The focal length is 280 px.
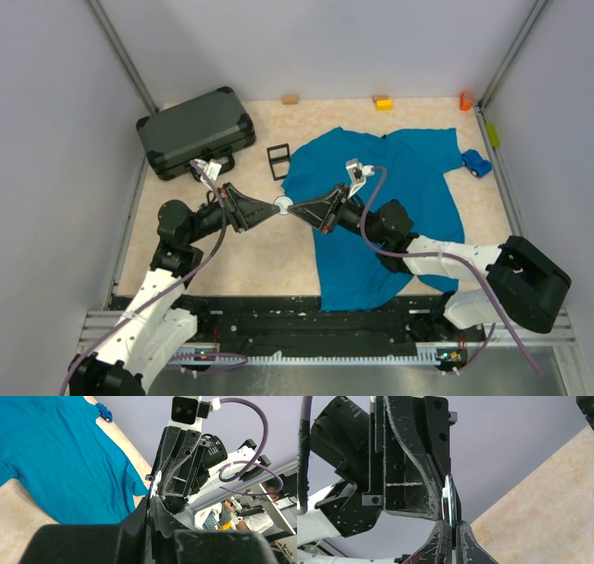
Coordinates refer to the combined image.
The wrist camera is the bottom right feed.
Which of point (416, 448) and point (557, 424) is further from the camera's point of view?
point (557, 424)

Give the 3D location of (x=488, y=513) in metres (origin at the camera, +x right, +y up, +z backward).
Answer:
(0.108, -0.084, -0.675)

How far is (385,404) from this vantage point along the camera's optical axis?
0.231 meters

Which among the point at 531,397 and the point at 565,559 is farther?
the point at 531,397

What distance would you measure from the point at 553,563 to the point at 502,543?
142 millimetres

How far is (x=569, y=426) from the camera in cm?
69.2

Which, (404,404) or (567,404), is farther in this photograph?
(567,404)

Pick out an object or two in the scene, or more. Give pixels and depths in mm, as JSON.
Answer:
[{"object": "brooch", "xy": [447, 496], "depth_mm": 169}]

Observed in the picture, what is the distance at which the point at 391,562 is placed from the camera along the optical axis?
449 mm

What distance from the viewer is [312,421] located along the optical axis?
0.632 m

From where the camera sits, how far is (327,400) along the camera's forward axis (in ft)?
2.041

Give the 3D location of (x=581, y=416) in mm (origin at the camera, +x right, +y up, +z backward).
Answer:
(349, 162, -686)

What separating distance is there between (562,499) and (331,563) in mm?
425

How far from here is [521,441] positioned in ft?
2.290

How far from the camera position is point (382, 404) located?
0.236 m

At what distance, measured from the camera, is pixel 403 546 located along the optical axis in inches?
30.91

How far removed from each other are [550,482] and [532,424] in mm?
176

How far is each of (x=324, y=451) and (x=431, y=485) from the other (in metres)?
0.190
